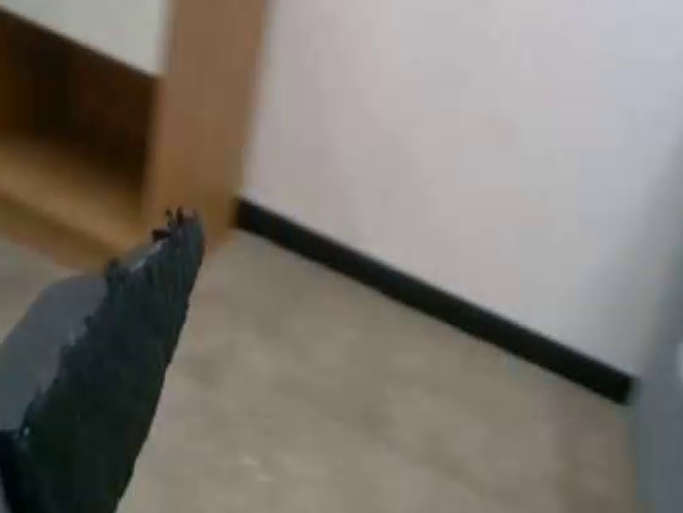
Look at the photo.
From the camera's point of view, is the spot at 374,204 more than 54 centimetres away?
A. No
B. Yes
B. Yes

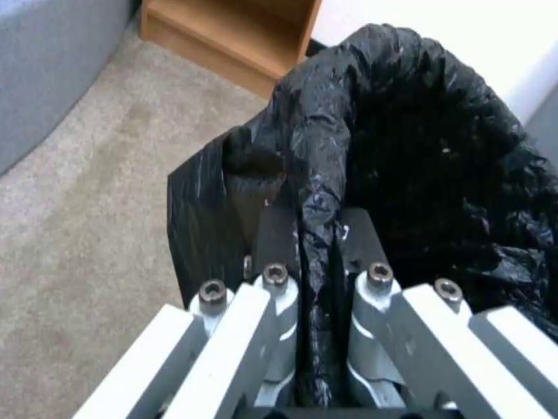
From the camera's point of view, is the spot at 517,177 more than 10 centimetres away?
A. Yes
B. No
A. Yes

